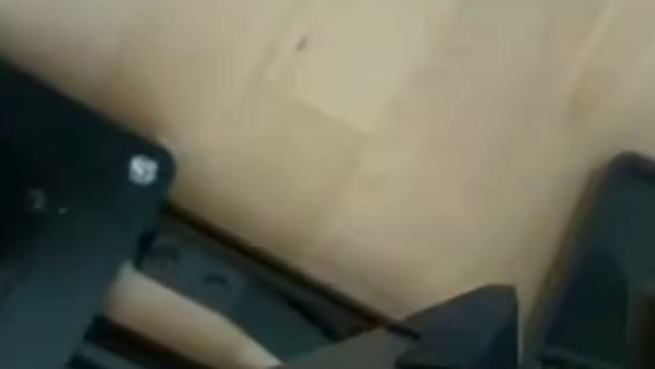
I'd like to know the distance between pixel [94, 3] and pixel [578, 59]. Measure in centimeters.
=> 17.3 cm
Report the depth value at pixel [94, 3]. Measure in centimeters.
=> 29.2 cm
Tell me the distance from the viewpoint to pixel [602, 130]. Measure in centimeters.
=> 29.7 cm
How far off is pixel [130, 140] from whoever took this picture in centimeters?
=> 28.4 cm
Report the depth value at pixel [450, 216]. Measure in centimeters.
=> 31.1 cm
What depth would a depth sensor at the camera report for pixel [463, 248] in centimeters?
=> 31.5 cm
Estimate the true distance between pixel [450, 216] and pixel [463, 248]. Measure in centimeters.
=> 1.5 cm
